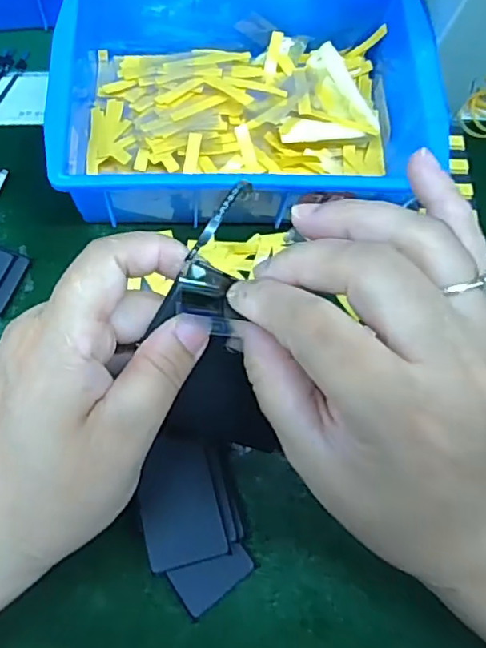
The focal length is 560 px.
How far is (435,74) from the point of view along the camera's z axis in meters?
0.288

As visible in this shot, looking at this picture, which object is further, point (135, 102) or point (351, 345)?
point (135, 102)

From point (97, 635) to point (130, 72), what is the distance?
298mm

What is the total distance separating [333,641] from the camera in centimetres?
28.3

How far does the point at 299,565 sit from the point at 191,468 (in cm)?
6.9

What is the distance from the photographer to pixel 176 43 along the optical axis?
0.342m

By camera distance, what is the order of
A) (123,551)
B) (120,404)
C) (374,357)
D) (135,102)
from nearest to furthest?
(374,357) < (120,404) < (123,551) < (135,102)

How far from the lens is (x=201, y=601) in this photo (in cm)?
27.5

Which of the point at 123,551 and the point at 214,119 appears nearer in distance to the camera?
the point at 123,551

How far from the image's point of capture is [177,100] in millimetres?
314

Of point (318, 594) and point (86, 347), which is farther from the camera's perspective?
point (318, 594)

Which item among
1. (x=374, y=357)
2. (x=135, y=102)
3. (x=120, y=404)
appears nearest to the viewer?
(x=374, y=357)

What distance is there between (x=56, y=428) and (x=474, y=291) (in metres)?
0.130

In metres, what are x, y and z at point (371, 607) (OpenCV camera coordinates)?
(0.055, 0.126, 0.290)

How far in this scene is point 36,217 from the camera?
1.068 ft

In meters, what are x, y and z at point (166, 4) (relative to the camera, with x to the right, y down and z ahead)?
(-0.048, -0.204, 0.327)

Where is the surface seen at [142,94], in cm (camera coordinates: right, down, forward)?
(-6.1, -13.9, 31.5)

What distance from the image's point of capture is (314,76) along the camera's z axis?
1.084 feet

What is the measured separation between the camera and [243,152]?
0.314 metres

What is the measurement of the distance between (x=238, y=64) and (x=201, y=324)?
0.690 feet

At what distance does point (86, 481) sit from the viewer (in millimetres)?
174

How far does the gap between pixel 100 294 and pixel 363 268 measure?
0.270ft

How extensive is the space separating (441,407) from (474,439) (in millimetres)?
14
